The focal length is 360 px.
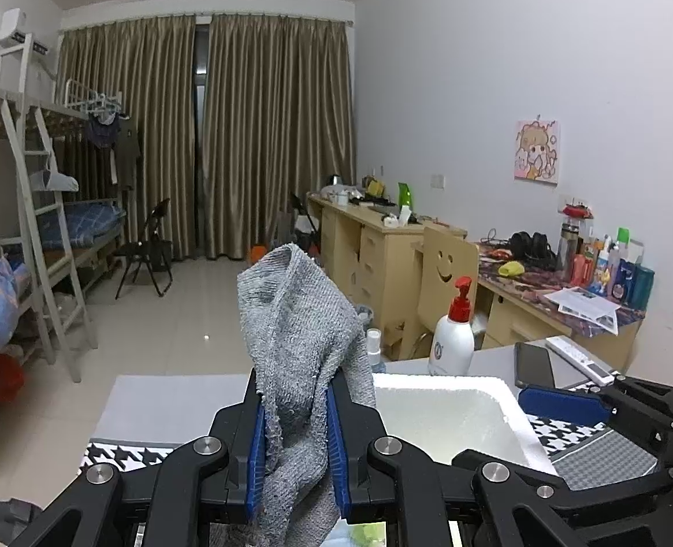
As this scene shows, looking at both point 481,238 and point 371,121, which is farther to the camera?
point 371,121

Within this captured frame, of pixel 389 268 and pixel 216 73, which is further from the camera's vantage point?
pixel 216 73

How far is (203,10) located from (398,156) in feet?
8.68

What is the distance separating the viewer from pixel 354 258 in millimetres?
2512

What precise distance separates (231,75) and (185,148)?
3.024 feet

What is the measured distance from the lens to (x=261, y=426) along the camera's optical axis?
88 mm

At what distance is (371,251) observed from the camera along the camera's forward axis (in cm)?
209.4

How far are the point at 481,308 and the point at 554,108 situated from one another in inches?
40.41

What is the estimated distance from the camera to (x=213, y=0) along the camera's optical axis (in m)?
2.85

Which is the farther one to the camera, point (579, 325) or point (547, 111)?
point (547, 111)

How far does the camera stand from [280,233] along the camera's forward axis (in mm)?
3427

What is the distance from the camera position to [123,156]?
9.144 ft

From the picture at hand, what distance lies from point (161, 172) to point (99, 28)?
1.95 metres

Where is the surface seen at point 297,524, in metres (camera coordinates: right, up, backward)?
(-0.010, -0.079, -0.091)

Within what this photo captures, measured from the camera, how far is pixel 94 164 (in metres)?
2.96

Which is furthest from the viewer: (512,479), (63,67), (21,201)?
(63,67)

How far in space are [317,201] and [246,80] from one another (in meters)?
1.56

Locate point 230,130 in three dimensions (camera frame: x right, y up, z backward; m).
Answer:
(-1.059, 1.486, -3.338)

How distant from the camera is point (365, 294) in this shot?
7.360ft

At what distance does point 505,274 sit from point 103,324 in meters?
2.37

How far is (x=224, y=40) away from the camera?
3.02 metres

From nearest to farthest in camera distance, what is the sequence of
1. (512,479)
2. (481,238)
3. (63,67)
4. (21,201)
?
1. (512,479)
2. (21,201)
3. (481,238)
4. (63,67)

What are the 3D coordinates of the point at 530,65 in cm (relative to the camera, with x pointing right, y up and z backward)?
(100.3, 103.7, -137.1)
